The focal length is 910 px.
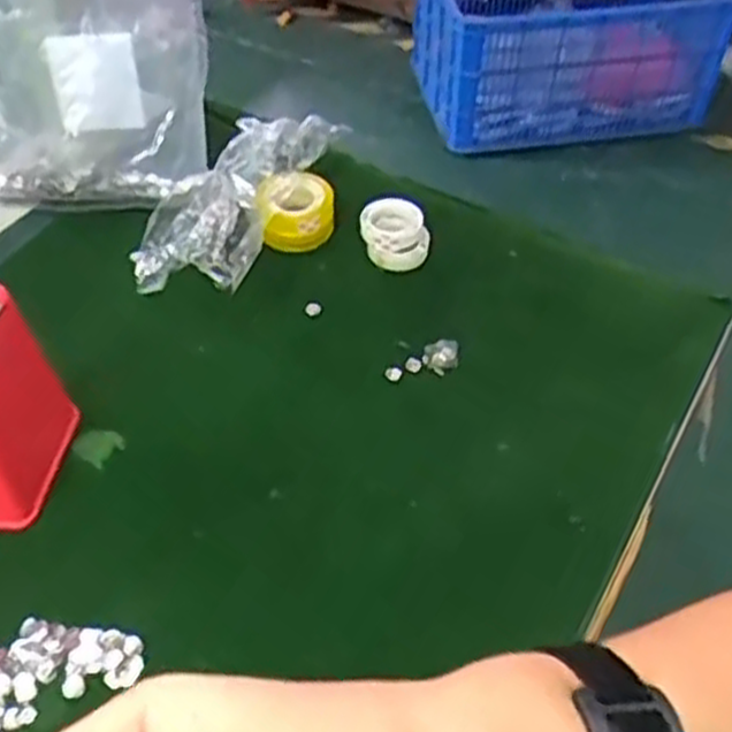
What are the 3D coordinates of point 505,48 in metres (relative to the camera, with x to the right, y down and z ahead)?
(0.248, -0.562, 1.598)

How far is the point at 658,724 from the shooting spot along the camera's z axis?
10.94 inches

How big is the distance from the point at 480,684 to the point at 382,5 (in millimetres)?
2005

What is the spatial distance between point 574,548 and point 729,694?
106 millimetres

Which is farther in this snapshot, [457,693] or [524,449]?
[524,449]

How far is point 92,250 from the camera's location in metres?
0.508

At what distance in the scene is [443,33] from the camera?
5.473 feet

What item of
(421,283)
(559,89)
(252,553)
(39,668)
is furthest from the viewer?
(559,89)

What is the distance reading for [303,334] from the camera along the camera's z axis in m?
0.486

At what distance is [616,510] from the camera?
1.403ft

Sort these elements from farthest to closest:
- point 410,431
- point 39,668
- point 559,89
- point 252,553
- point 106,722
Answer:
1. point 559,89
2. point 410,431
3. point 252,553
4. point 39,668
5. point 106,722

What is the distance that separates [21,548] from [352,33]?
71.99 inches

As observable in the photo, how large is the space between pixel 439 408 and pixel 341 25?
5.775ft

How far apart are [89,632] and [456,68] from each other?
1.452 meters

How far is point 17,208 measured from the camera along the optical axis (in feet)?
1.796

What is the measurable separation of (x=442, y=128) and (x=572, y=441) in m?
1.432

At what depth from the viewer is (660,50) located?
171.8cm

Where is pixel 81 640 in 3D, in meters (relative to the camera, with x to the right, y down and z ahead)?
(-0.118, 0.113, 0.376)

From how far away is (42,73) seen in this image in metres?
0.542

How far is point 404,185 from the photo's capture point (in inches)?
22.52

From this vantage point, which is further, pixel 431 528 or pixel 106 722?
pixel 431 528

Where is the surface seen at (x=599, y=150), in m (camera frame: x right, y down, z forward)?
(0.467, -0.433, 1.807)

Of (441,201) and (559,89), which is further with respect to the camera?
(559,89)
